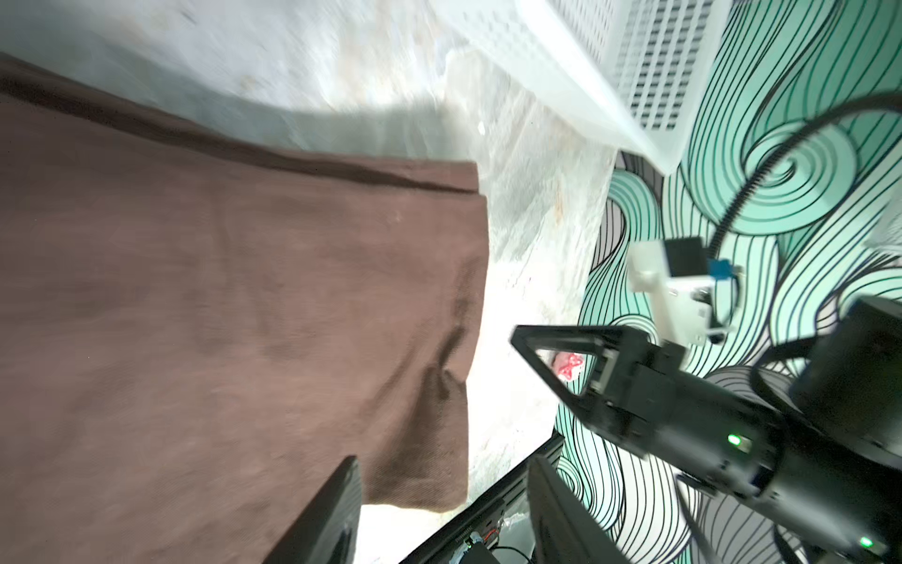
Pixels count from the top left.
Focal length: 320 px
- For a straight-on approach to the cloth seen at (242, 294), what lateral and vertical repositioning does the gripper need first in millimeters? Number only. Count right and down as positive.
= -84, -26
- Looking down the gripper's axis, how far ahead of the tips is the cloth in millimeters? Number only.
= 59
